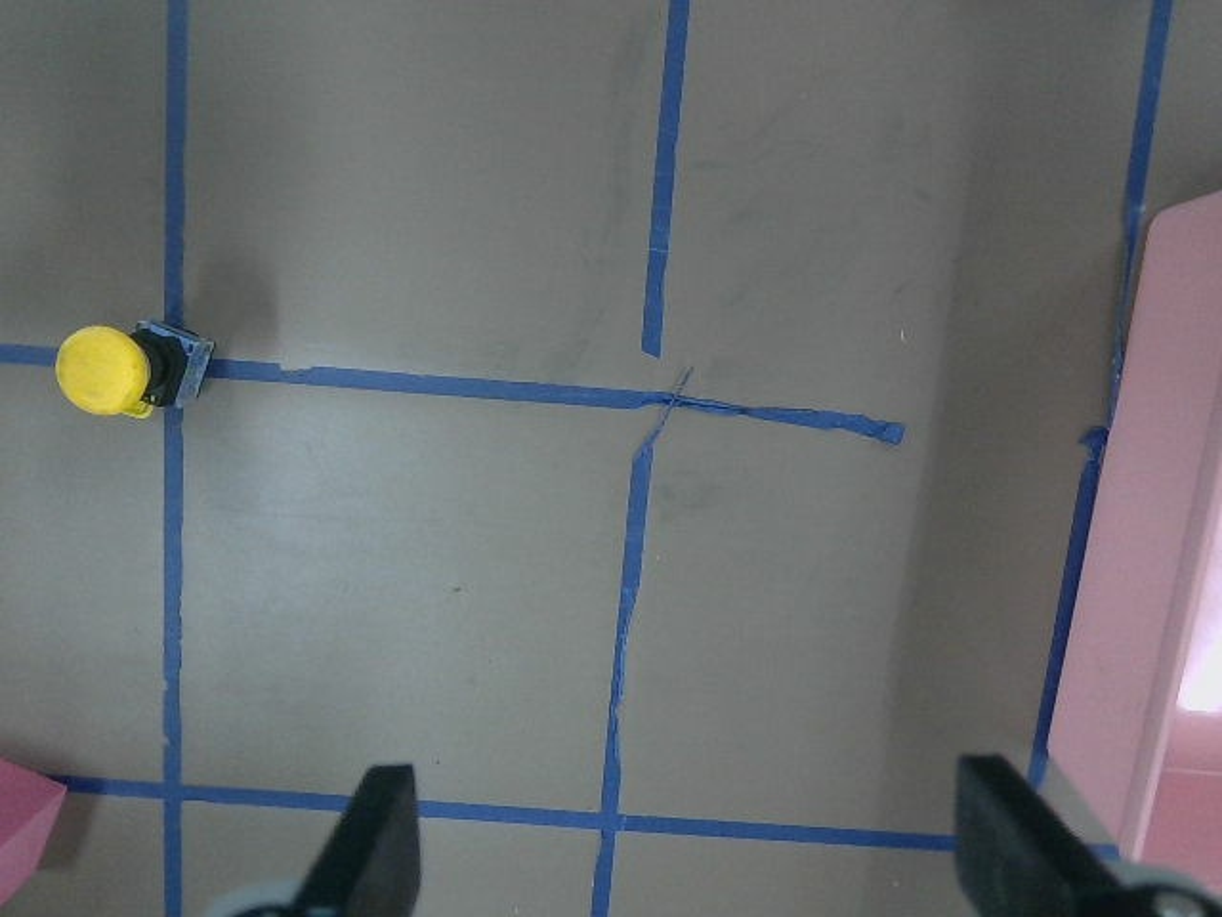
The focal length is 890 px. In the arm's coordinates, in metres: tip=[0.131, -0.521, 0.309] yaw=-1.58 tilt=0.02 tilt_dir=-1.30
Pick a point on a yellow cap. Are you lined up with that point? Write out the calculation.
Yellow cap: pixel (104, 371)
Spot straight below the gripper: (632, 514)
Gap right in the image ~ -0.225 m
Gap up in the image ~ 0.080 m
Image right, in the arm's axes = (cos(yaw), sin(yaw)) = (cos(-1.58), sin(-1.58)) = (-0.009, -1.000)
Image up, in the arm's axes = (-sin(yaw), cos(yaw)) = (1.000, -0.009)
Move = gap right * image right + gap up * image up = -0.225 * (-0.009, -1.000) + 0.080 * (1.000, -0.009) = (0.082, 0.224) m
New position = tip + move = (0.131, -0.521) + (0.082, 0.224) = (0.213, -0.297) m
Length of the move = sqrt(0.082**2 + 0.224**2) = 0.239 m
Lined up (within 0.02 m)? 0.239 >= 0.02, so no
